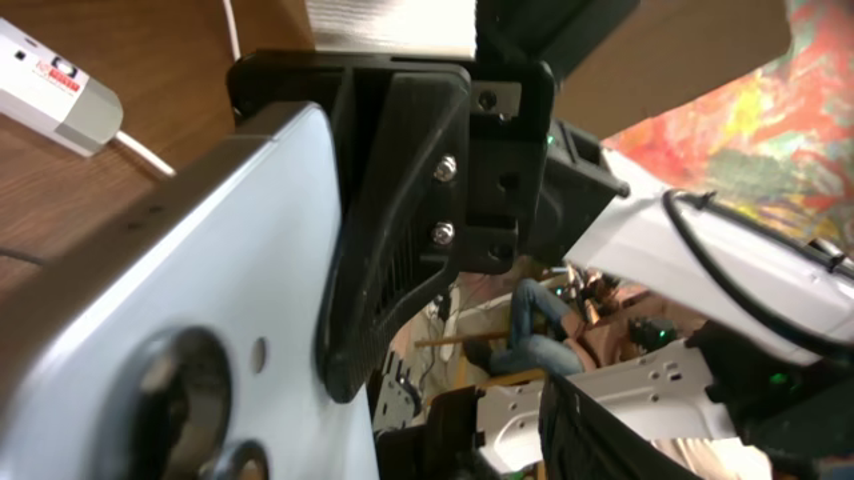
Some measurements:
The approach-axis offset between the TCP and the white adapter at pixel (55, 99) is 258 millimeters.
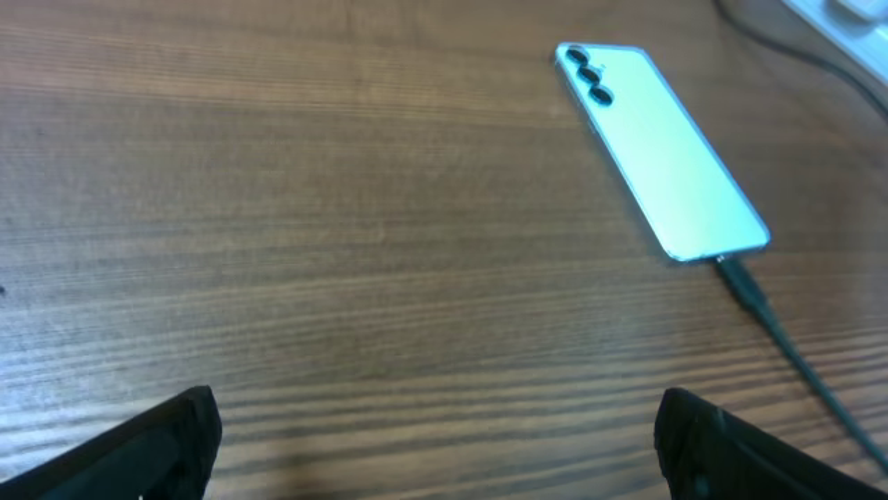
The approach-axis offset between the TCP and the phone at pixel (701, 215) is 138 millimeters.
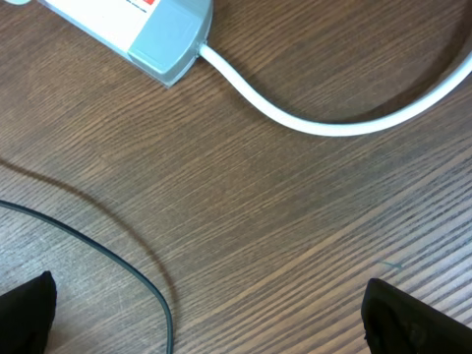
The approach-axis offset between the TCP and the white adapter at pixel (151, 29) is 145 millimeters.
